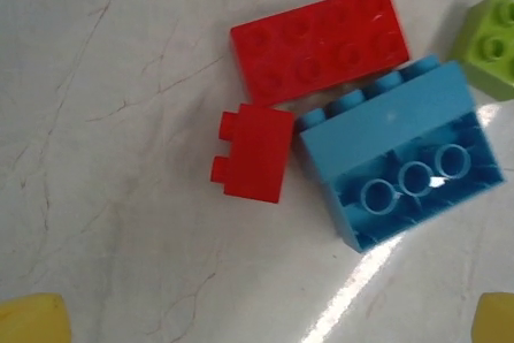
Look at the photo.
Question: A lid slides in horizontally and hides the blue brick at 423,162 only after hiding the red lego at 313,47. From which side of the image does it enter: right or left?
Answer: left

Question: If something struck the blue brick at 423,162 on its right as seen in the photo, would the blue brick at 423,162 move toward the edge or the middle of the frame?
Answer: the middle

